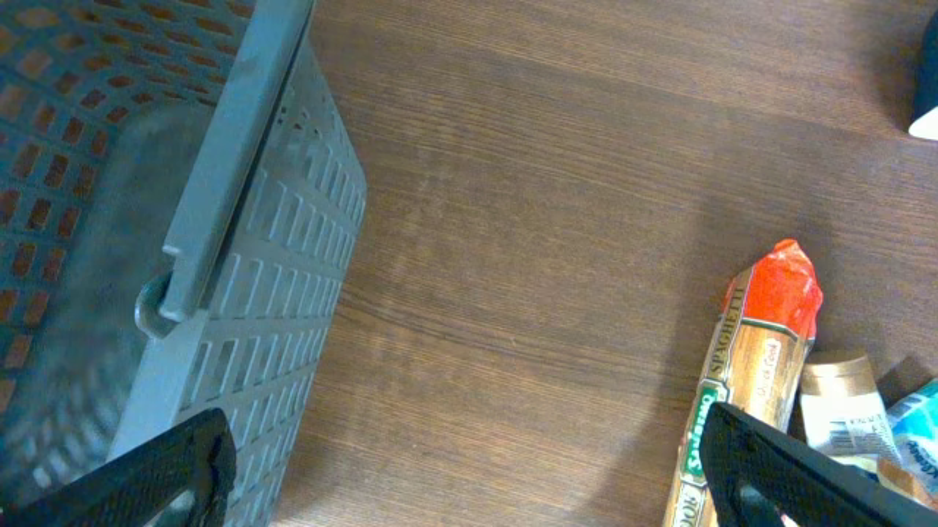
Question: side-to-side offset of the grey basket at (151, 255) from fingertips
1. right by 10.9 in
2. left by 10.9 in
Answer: 2.

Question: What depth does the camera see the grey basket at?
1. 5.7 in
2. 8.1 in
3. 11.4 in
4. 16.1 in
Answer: 4.

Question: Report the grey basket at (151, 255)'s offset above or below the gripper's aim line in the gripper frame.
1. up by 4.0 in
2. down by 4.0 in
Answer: 2.

